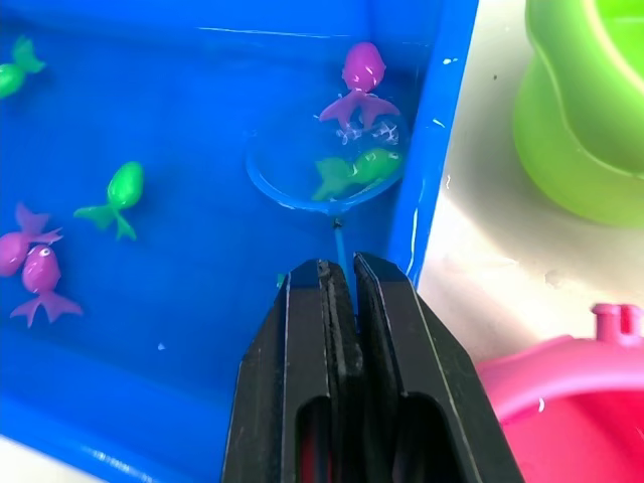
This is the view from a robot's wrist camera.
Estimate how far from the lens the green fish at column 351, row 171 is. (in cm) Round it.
I'd say 17 cm.
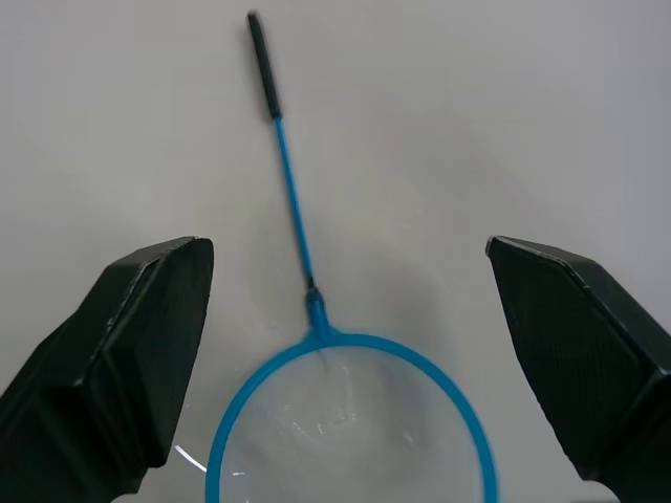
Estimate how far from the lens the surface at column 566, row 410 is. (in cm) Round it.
I'd say 7 cm.
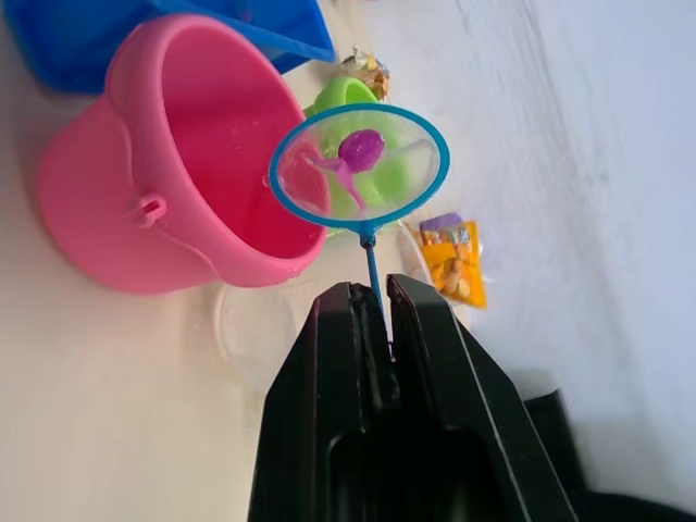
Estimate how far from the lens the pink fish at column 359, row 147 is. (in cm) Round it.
I'd say 18 cm.
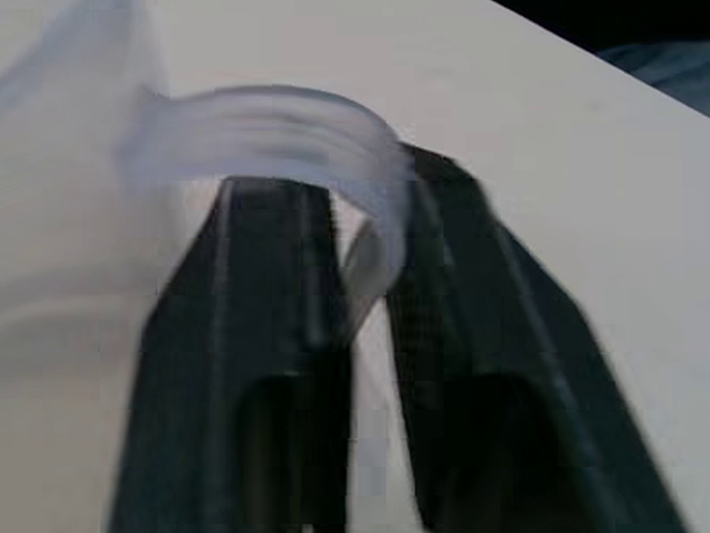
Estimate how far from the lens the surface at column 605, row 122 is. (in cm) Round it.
I'd say 21 cm.
